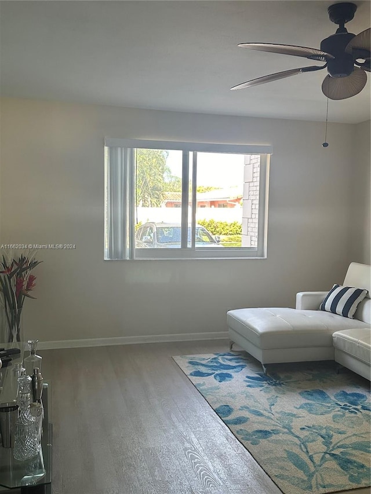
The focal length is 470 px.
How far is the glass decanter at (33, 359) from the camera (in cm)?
300.6
